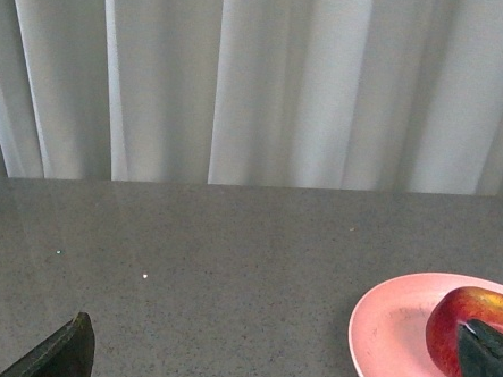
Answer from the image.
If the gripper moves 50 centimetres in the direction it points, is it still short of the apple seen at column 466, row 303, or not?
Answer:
no
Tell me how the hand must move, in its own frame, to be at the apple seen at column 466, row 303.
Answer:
18.1 centimetres right, then 15.7 centimetres down, then 20.8 centimetres forward
